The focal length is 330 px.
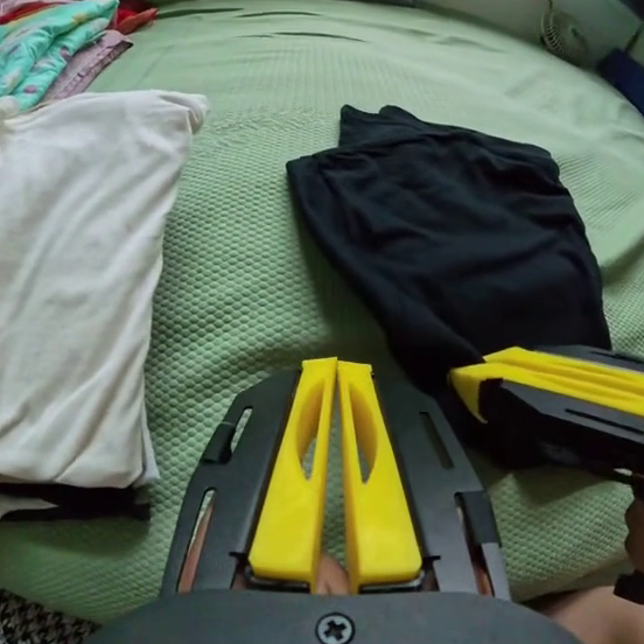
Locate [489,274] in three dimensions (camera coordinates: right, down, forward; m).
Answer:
(0.135, -0.043, 0.248)

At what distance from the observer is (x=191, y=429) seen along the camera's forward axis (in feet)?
0.636

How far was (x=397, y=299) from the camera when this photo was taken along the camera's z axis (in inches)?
8.41

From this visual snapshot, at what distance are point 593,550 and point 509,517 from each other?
0.103 metres

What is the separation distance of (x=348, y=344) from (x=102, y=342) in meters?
0.148

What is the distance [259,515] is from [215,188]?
265 mm

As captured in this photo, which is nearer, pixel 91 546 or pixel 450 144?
pixel 91 546

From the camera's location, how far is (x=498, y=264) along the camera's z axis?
0.252 m

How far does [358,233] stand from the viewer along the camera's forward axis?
0.248 m

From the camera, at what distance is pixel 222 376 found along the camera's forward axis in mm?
204

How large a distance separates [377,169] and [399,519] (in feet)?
0.946

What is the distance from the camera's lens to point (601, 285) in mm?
236

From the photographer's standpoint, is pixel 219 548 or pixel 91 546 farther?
pixel 91 546

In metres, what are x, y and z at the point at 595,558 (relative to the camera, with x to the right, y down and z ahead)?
(0.229, 0.184, 0.161)

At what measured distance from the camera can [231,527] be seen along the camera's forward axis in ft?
0.205

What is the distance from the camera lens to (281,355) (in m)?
0.211

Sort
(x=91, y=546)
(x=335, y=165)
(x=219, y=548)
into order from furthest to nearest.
(x=335, y=165), (x=91, y=546), (x=219, y=548)

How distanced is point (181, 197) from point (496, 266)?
27.0cm

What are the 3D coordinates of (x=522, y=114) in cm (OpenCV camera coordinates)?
(30.4, -34.6, 41.4)

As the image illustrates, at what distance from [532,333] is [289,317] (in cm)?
19.4

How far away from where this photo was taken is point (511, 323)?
0.770 feet

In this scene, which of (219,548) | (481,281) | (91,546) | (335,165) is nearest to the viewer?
(219,548)

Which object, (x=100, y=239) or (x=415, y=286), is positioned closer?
(x=100, y=239)
